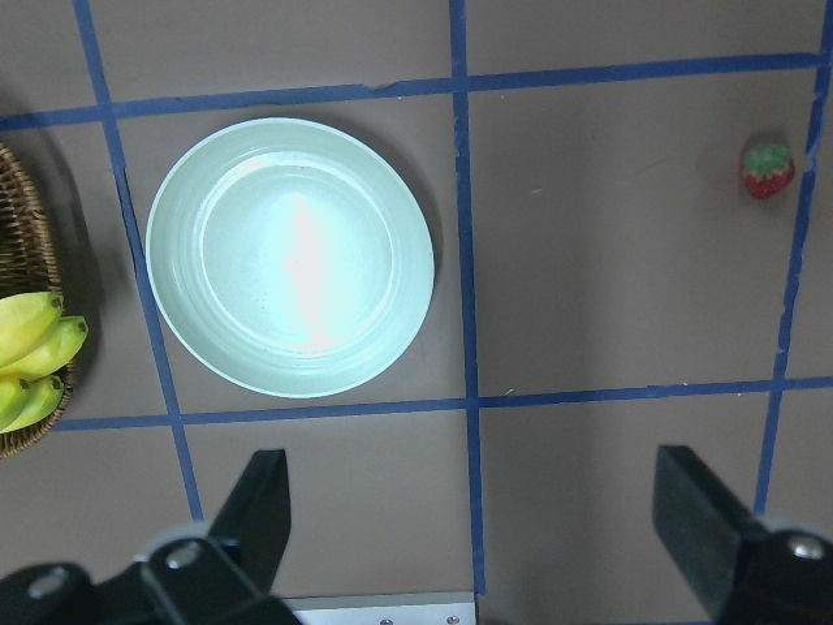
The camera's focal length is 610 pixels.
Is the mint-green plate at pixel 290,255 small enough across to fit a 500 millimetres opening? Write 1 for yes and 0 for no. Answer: 1
